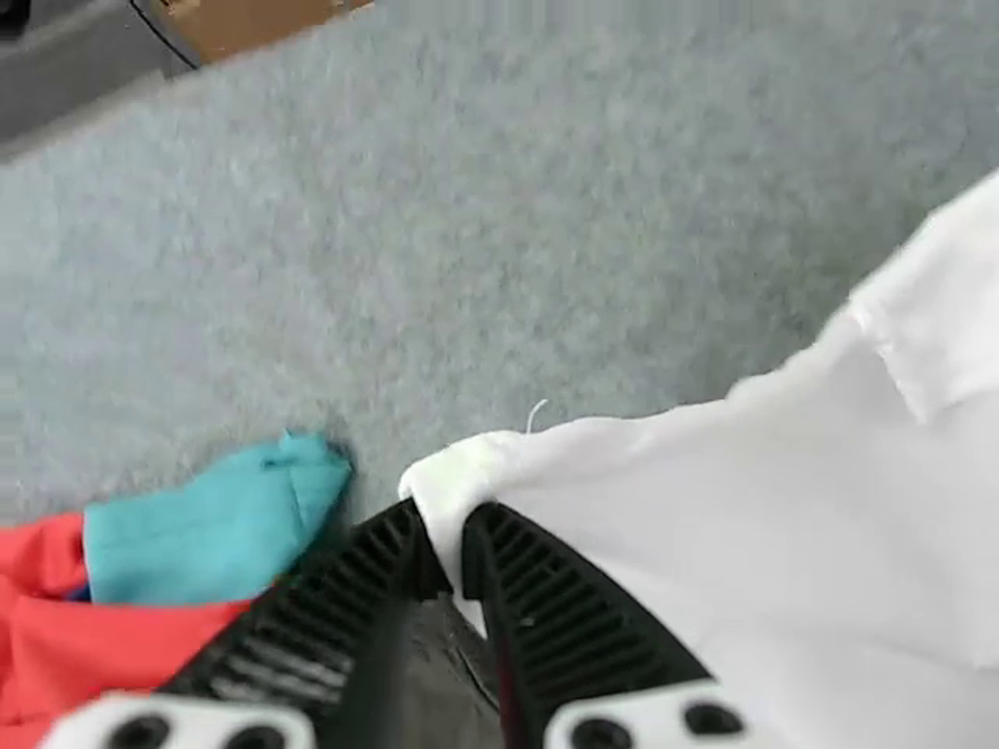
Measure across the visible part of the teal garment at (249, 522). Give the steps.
True size ≈ 11.4 cm
Opposite edges: (89, 582), (344, 487)
Size in pixels = √((344 - 89)² + (582 - 487)²) = 272 px
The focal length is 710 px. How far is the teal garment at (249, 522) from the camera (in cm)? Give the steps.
Depth = focal length · true size / size in pixels = 710 · 11.4 / 272 = 29.8 cm
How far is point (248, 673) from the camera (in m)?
0.08
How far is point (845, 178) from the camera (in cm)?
30.6
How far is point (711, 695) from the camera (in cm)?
7.6
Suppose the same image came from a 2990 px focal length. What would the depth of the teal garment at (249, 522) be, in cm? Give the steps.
Depth = focal length · true size / size in pixels = 2990 · 11.4 / 272 = 125.3 cm
